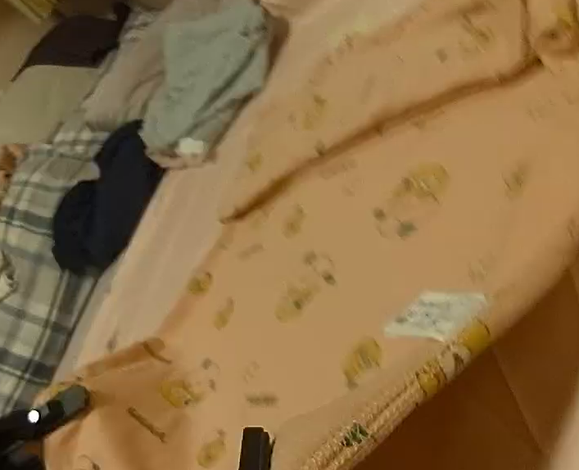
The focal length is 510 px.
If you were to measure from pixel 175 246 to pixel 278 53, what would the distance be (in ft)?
1.087

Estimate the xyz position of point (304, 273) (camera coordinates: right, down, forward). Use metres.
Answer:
(0.009, 0.023, 0.308)

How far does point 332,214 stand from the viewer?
0.320 metres

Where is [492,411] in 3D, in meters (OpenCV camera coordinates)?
(0.068, 0.056, 0.150)

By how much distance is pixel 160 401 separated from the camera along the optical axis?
33.1 centimetres

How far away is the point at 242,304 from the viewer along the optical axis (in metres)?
0.353

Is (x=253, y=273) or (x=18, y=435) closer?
(x=18, y=435)

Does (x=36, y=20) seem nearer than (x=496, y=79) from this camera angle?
No

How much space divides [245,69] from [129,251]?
33.5 cm

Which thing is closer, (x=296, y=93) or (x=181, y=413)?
(x=181, y=413)

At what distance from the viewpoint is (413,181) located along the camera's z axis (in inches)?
10.63

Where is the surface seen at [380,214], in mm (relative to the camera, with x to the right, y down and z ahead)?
(50, -12, 277)

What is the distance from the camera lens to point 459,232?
0.219m

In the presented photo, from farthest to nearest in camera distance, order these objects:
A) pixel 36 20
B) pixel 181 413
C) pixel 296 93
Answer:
pixel 36 20 > pixel 296 93 > pixel 181 413

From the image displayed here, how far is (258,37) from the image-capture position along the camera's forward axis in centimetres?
70.1

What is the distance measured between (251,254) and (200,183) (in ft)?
1.010

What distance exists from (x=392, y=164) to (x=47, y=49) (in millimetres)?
1582

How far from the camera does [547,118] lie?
0.679 feet

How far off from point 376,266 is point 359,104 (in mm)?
168

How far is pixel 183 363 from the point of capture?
376 millimetres

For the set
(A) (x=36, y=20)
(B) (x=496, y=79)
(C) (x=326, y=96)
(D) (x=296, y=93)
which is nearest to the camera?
(B) (x=496, y=79)

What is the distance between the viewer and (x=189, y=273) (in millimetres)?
513
